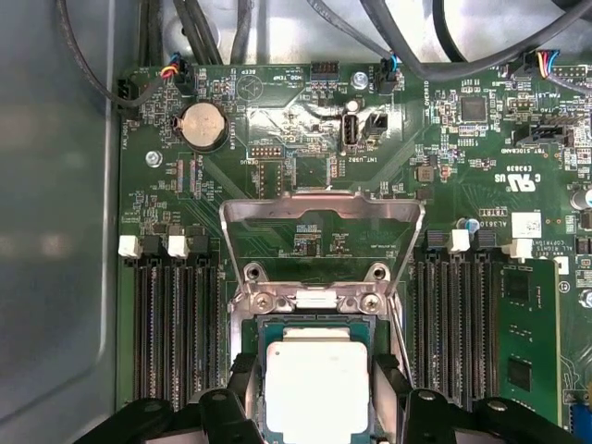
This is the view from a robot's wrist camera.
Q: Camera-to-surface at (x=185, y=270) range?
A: 16.1 centimetres or so.
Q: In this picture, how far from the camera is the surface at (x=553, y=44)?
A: Somewhere near 17.6 centimetres.
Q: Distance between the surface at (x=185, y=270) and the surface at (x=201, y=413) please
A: Approximately 7.0 centimetres.
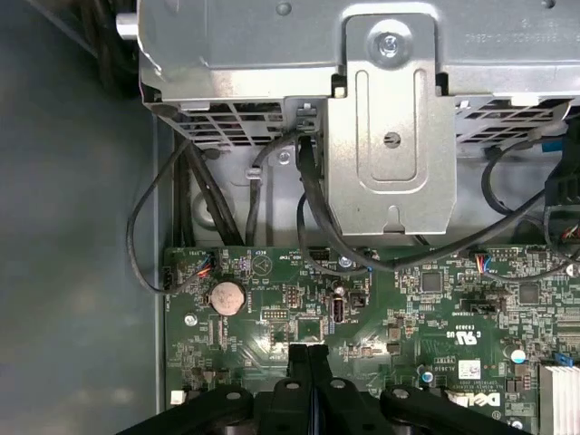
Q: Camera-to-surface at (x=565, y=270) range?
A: 21.3 centimetres or so.
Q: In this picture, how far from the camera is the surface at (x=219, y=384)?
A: Somewhere near 21.8 centimetres.
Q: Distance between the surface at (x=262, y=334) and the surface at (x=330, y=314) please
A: Approximately 4.3 centimetres.
